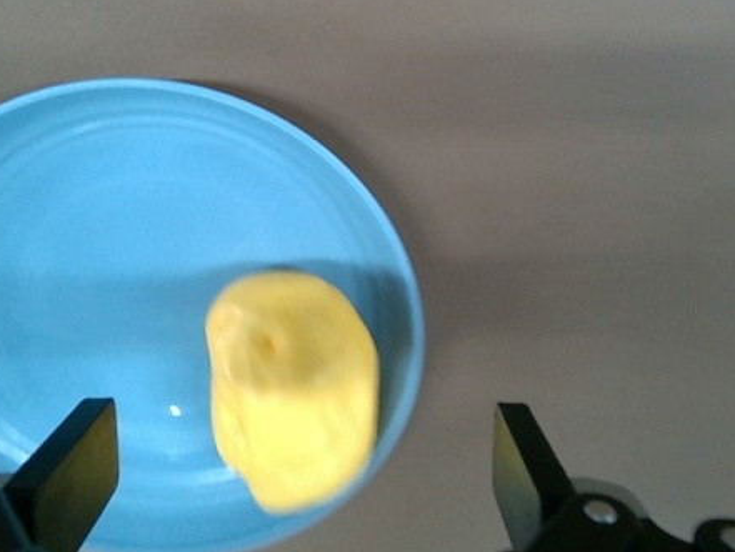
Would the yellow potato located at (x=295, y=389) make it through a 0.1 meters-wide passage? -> yes
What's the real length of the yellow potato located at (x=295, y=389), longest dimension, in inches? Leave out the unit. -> 3.4
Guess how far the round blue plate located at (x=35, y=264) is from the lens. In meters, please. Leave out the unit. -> 0.248
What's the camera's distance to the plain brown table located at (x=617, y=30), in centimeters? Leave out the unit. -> 23.6
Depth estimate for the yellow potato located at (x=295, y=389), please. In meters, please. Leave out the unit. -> 0.215
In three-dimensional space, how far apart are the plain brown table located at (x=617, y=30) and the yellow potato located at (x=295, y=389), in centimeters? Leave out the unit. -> 17.2
